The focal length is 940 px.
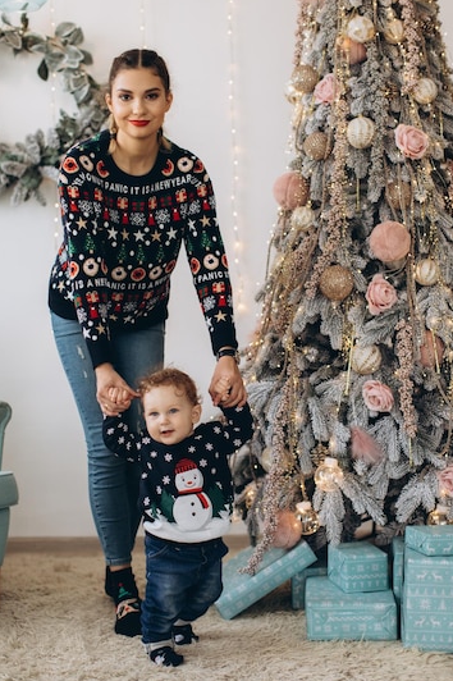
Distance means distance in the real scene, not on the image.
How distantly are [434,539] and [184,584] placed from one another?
0.57m

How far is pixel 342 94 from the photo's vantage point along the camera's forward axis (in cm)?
242

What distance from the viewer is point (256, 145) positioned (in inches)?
126

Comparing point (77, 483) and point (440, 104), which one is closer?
point (440, 104)

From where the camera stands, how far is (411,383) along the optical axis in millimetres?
2326

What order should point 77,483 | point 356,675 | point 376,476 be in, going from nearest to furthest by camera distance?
point 356,675 → point 376,476 → point 77,483

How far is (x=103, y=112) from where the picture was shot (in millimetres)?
3137

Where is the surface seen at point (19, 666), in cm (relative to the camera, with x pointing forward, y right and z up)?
(208, -45, -72)

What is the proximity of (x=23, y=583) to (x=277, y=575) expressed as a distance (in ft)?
2.83

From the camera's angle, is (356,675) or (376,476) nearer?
(356,675)

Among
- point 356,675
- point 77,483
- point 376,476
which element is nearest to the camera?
point 356,675

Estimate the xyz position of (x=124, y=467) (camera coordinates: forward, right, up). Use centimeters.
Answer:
(236, -25, -32)

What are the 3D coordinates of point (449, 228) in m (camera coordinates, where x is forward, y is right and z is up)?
(2.37, 0.56, 0.28)

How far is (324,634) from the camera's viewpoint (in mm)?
2223

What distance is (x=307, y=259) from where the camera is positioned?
243 cm

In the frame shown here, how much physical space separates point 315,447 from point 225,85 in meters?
1.40

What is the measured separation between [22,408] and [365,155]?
5.07 ft

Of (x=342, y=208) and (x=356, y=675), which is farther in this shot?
(x=342, y=208)

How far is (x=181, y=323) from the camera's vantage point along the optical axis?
3.25m

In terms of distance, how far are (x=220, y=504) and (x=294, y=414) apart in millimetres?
428

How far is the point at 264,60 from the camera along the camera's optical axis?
10.4 ft

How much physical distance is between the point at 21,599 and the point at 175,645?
621 millimetres

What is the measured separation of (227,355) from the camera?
2109mm
